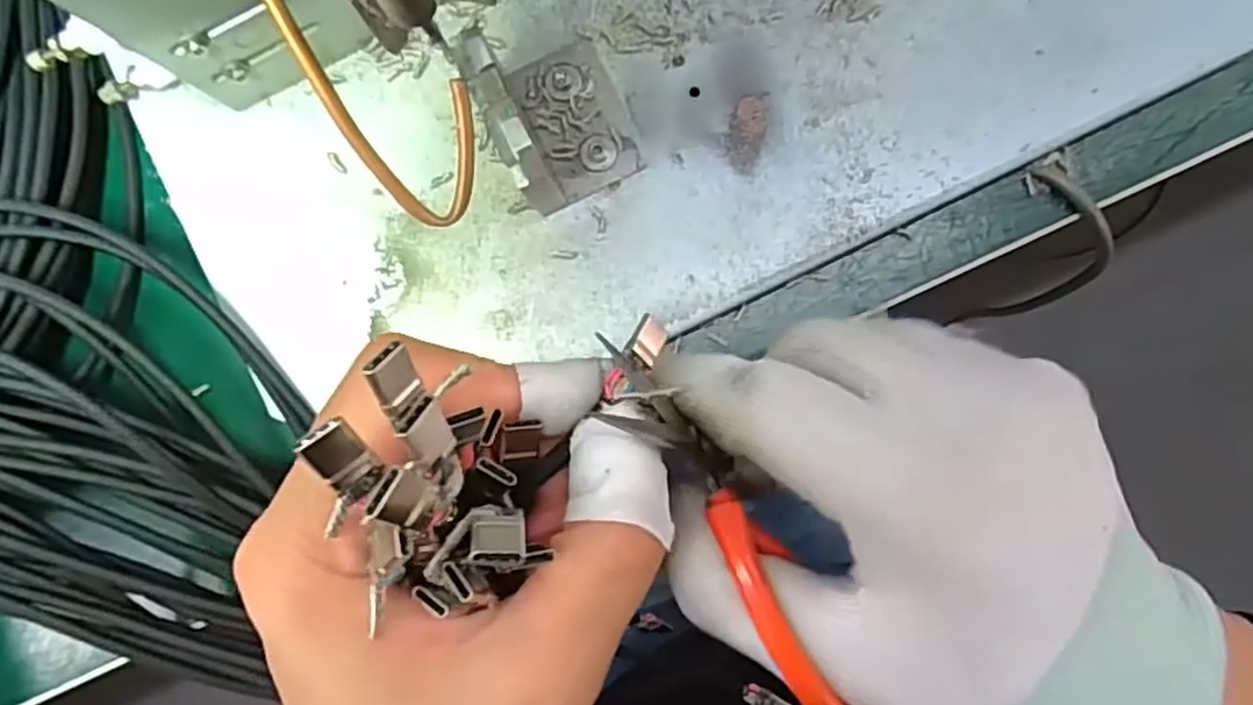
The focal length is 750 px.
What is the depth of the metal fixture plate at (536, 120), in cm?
23.8
